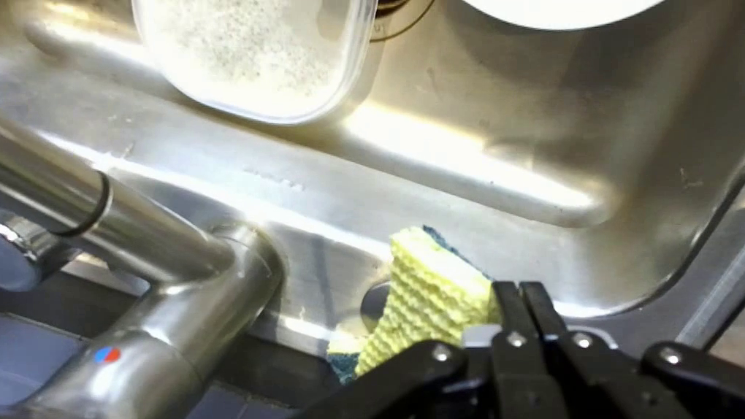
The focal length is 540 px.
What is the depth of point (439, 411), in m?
0.12
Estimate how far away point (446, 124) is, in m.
0.39
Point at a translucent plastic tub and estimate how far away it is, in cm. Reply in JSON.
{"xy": [256, 59], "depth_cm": 34.6}
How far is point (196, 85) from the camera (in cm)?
36.1
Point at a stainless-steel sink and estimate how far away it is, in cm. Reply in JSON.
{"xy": [554, 131], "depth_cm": 38.0}
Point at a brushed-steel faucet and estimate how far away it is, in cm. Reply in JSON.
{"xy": [167, 350], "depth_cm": 23.8}
